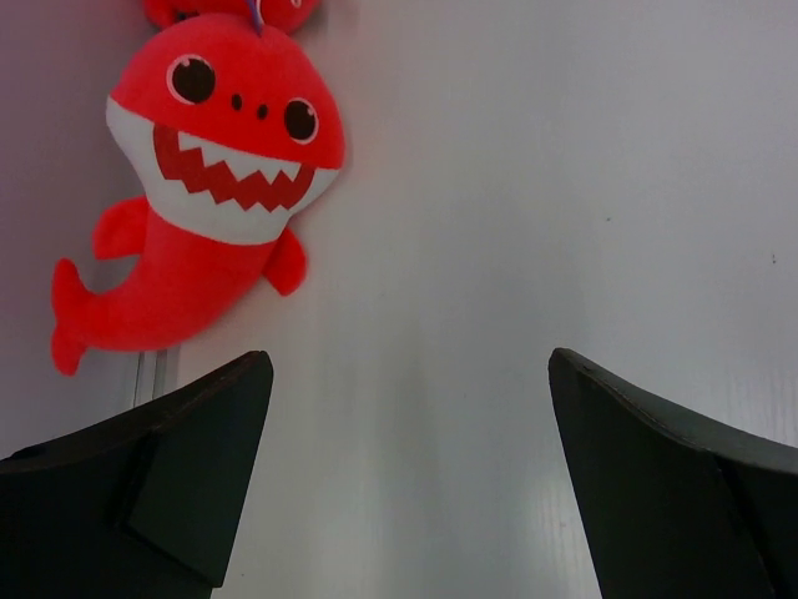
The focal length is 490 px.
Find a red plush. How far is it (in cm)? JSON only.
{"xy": [222, 117], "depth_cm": 23.7}
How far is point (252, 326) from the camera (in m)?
0.30
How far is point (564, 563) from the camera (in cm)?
24.3
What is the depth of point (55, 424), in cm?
30.6
